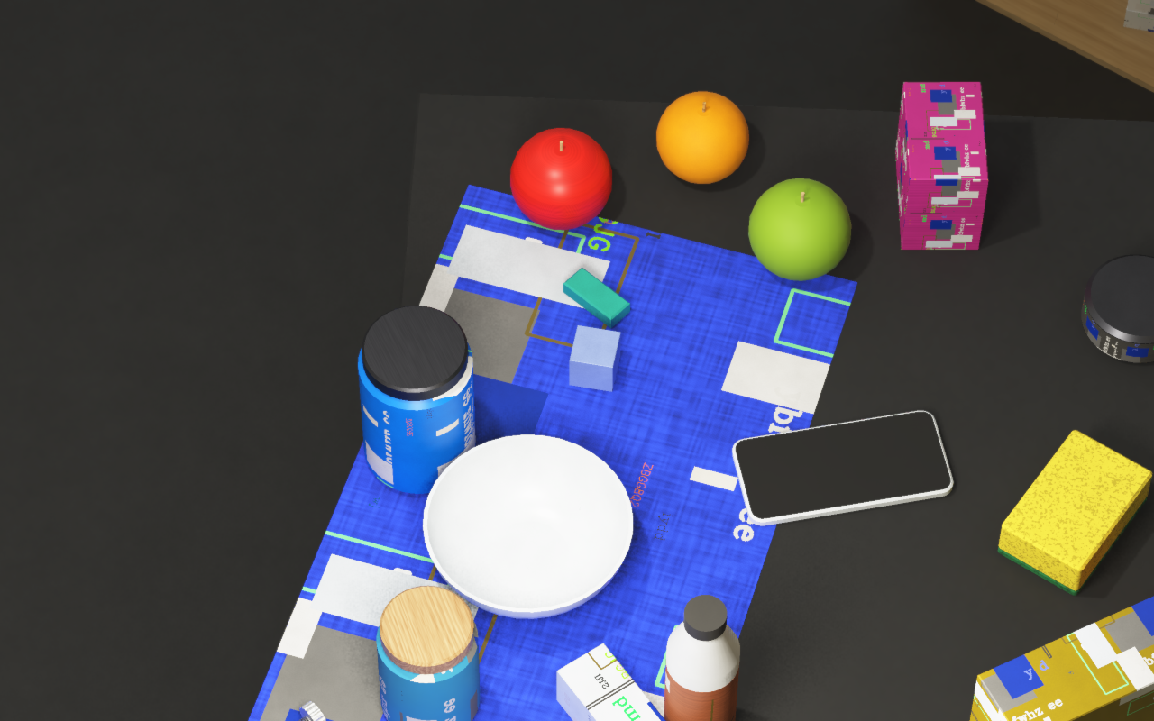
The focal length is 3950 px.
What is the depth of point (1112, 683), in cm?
254.8
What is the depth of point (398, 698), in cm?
282.5
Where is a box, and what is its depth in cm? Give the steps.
Location: (941, 165)
Endpoints: (941, 82), (941, 249)
Apparent span = 249 - 82 = 167 px
Physical span: about 13.1 cm
Depth = focal length * physical span / apparent span = 3950 * 13.1 / 167 = 309.9 cm
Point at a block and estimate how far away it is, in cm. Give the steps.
Location: (596, 297)
Endpoints: (570, 277), (622, 317)
Apparent span = sqrt((622 - 570)^2 + (317 - 277)^2) = 66 px
Physical span: about 5.4 cm
Depth = focal length * physical span / apparent span = 3950 * 5.4 / 66 = 323.2 cm
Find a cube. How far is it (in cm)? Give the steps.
Location: (594, 358)
Endpoints: (590, 388), (599, 329)
Apparent span = sqrt((599 - 590)^2 + (388 - 329)^2) = 60 px
Physical span: about 4.6 cm
Depth = focal length * physical span / apparent span = 3950 * 4.6 / 60 = 302.8 cm
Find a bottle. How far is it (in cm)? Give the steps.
Location: (701, 664)
Endpoints: (667, 656), (739, 660)
Apparent span = sqrt((739 - 667)^2 + (660 - 656)^2) = 72 px
Physical span: about 5.1 cm
Depth = focal length * physical span / apparent span = 3950 * 5.1 / 72 = 279.8 cm
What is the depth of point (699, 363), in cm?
306.0
